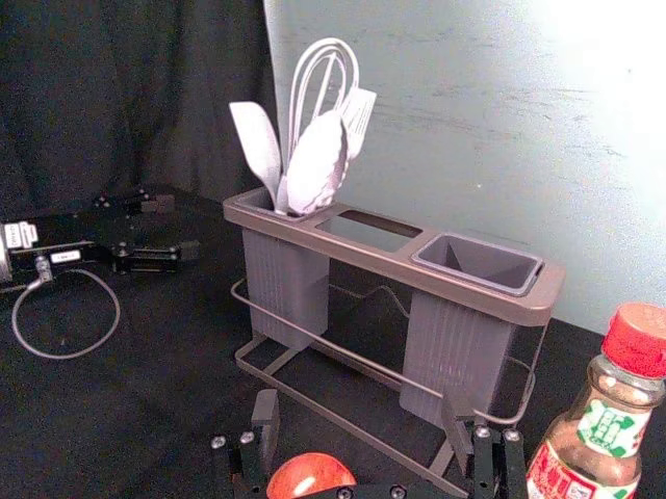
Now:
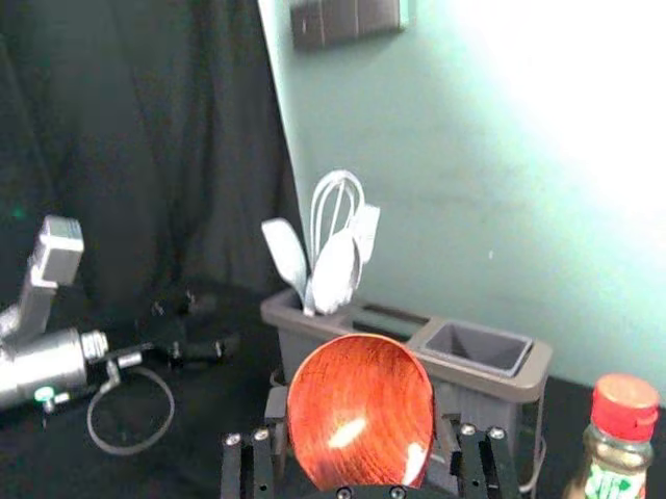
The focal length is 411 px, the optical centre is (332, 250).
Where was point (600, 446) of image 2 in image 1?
[608, 380]
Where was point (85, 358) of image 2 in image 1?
[8, 248]
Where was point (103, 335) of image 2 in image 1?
[33, 227]
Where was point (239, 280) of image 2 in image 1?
[207, 191]
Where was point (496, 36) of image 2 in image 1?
out of view
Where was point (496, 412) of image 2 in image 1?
[495, 333]
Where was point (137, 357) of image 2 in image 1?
[75, 255]
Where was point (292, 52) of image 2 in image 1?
out of view
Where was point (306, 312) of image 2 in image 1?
[277, 212]
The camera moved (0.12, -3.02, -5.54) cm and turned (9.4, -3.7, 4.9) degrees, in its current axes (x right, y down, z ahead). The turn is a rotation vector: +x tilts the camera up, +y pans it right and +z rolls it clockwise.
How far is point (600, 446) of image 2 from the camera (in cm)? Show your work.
Match in image 1: (608, 380)
Lens distortion: small
Without the rotation = (608, 380) rotated by (-9.4, 3.7, -4.9) degrees = (683, 439)
Shift in x = 683 - 600 = 83 px
Pixels from centre = 683 - 332 = 351 px
Depth = (focal length * move right - pixels from centre * move ahead) / shift = (411 * 0.12 - 351 * (-5.54)) / 83 = (49.32 - (-1944.54)) / 83 = 1993.86 / 83 = 24.0 cm
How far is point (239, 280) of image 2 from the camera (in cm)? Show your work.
Match in image 1: (207, 191)
Lens distortion: small
Without the rotation = (207, 191) rotated by (-9.4, 3.7, -4.9) degrees = (235, 269)
Shift in y = 269 - 280 = -11 px
Pixels from centre = 269 - 250 = 19 px
Depth = (focal length * move down - pixels from centre * move ahead) / shift = (411 * (-3.02) - 19 * (-5.54)) / (-11) = (-1241.22 - (-105.26)) / (-11) = -1135.96 / (-11) = 103.3 cm
